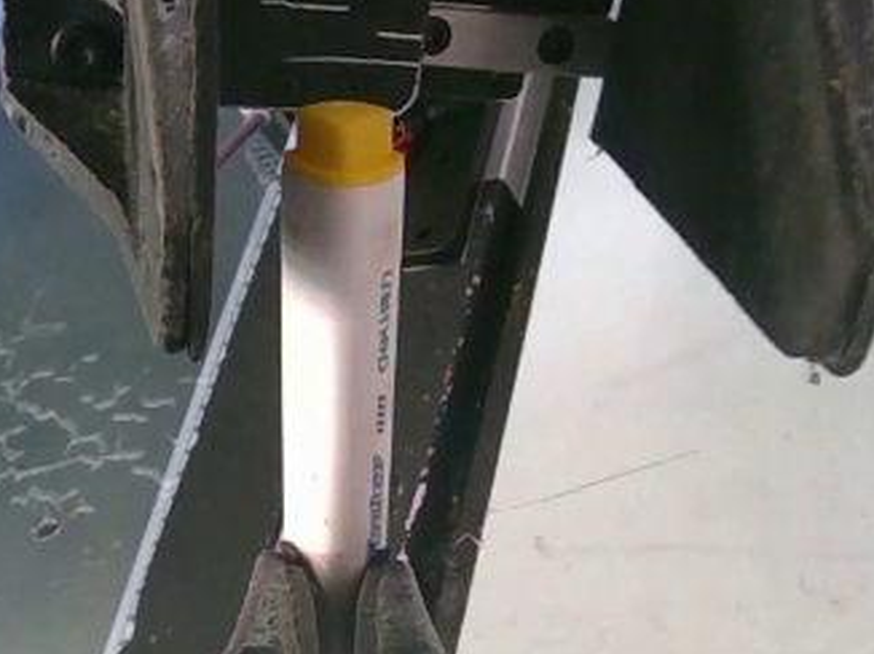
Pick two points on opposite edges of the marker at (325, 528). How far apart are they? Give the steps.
Actual size ≈ 1.2 cm
Edge pixels: (282, 528), (384, 528)
Size in pixels = 384 - 282 = 102 px
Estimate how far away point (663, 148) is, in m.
0.155
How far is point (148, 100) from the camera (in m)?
0.106
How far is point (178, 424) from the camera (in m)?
0.513
